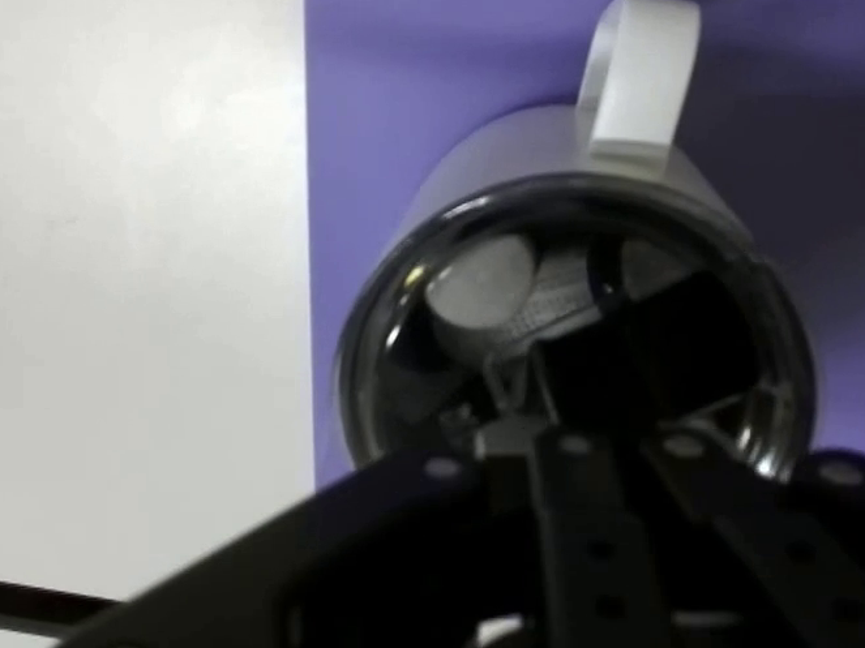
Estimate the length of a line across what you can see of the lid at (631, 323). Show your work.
Physical size ≈ 7.6 cm
Edges: (350, 315), (803, 328)
Apparent size = √((803 − 350)² + (328 − 315)²) = 453 px
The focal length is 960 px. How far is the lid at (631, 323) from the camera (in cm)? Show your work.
Depth = focal length × physical size ÷ apparent size = 960 × 7.6 ÷ 453 = 16.1 cm
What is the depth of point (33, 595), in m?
0.337
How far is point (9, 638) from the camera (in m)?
0.337
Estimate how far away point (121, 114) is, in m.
0.270
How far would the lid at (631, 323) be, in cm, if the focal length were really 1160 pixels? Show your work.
Depth = focal length × physical size ÷ apparent size = 1160 × 7.6 ÷ 453 = 19.5 cm
